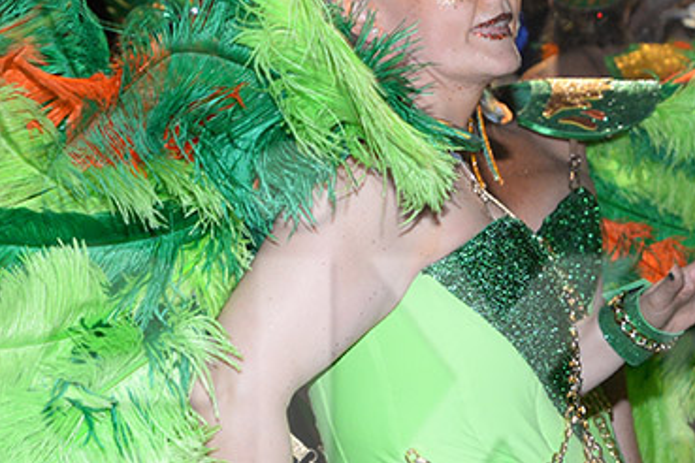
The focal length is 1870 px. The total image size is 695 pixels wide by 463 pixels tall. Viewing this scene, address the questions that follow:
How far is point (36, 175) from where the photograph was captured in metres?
2.37

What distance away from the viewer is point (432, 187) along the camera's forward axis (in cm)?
208

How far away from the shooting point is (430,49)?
91.5 inches

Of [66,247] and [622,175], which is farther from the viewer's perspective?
[622,175]

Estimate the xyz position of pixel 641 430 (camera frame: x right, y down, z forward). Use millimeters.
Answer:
(634, 430, 4004)

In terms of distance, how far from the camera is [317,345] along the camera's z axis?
2083 millimetres

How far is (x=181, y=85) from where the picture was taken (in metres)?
2.17

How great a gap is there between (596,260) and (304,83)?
1324 millimetres

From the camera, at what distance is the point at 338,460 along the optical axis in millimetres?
2271

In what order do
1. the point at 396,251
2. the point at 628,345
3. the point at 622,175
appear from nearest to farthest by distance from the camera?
the point at 396,251 < the point at 628,345 < the point at 622,175

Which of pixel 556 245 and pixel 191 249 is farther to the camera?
pixel 556 245

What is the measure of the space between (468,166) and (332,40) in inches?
20.6

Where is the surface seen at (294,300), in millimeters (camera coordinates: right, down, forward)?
(-58, 76, 2073)

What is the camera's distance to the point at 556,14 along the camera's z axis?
15.7 feet

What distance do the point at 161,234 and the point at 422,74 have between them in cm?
38

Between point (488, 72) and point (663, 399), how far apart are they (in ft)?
6.13

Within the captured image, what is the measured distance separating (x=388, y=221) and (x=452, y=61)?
0.90 ft

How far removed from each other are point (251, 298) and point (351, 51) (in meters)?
0.30

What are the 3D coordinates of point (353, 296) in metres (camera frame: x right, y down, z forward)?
(0.01, 0.07, 2.11)

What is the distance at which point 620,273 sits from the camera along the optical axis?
355cm

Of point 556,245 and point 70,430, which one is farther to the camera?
point 556,245

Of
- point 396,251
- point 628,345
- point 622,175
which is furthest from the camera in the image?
point 622,175

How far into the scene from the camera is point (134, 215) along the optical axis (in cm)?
230
